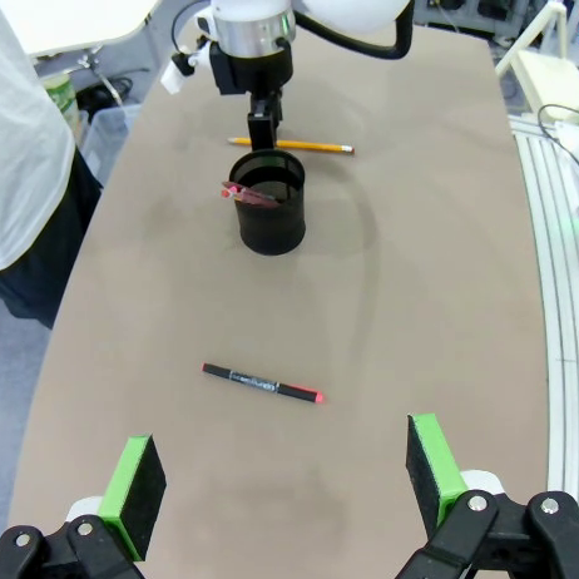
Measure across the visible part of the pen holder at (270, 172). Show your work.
True size: about 12.5 cm
Opposite edges: (266, 149), (268, 254)
Apparent size = sqrt((268 - 266)^2 + (254 - 149)^2) = 105 px
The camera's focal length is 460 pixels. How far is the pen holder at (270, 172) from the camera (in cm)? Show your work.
Depth = focal length * true size / apparent size = 460 * 12.5 / 105 = 54.8 cm
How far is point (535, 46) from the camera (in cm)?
200.4
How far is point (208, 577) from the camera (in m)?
0.41
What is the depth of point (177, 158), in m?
0.62
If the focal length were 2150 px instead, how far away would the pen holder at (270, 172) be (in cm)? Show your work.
Depth = focal length * true size / apparent size = 2150 * 12.5 / 105 = 256.0 cm
